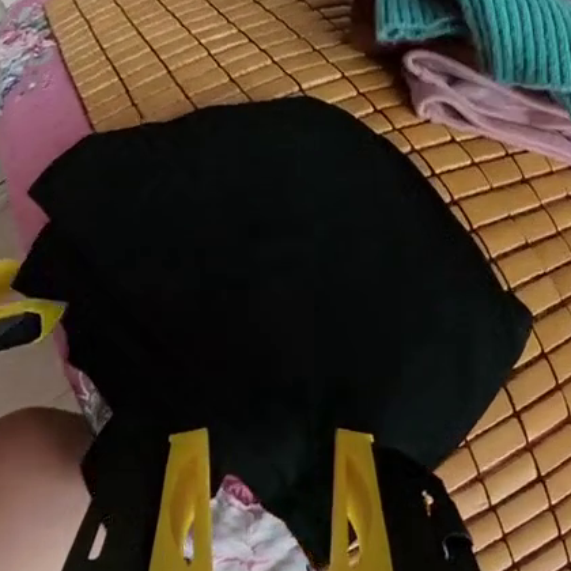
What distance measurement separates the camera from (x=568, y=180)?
278 millimetres

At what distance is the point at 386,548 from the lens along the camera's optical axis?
0.212 ft

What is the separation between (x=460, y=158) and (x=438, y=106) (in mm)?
45

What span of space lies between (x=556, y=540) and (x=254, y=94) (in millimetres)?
403

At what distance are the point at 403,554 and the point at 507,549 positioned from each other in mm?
199

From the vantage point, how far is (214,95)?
31.5 cm

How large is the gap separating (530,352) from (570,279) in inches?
2.83

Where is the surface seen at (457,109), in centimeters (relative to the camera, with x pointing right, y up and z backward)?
(12.6, 14.3, -27.4)

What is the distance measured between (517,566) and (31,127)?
0.56 metres

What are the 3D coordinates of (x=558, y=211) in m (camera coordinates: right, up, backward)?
(0.209, 0.075, -0.266)

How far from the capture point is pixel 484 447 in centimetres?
20.5

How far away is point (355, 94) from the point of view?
0.30 metres

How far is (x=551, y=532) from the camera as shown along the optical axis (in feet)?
0.60

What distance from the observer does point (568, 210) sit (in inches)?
10.51

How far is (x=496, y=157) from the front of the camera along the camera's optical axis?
281mm

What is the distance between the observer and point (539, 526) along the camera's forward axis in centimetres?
18.4

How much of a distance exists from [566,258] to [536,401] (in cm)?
11.3

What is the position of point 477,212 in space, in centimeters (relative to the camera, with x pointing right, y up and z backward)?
(13.3, 5.9, -25.9)
